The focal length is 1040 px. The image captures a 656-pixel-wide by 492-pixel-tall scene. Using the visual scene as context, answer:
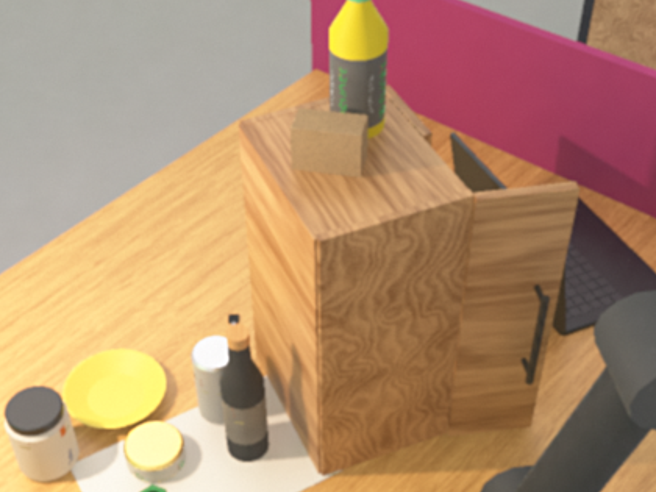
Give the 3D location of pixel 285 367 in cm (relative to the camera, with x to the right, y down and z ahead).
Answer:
(-5.9, 16.8, 143.6)

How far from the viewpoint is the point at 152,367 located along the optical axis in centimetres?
155.0

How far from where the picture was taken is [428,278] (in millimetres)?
1254

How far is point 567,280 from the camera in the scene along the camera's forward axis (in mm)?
1697

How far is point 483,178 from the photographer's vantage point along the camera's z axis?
163.6cm

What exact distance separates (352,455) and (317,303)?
0.308 metres

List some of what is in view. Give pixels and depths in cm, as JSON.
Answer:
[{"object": "jar", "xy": [41, 433], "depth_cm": 134.9}, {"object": "plate", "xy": [114, 388], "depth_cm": 153.9}]

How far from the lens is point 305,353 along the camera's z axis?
1.312 m

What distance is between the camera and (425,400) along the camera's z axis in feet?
4.626

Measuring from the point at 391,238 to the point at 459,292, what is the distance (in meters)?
0.159

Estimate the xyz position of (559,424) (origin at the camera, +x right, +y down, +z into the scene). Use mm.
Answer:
(326, 252, 1496)

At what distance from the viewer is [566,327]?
1.606m

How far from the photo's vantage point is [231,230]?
1.815 meters
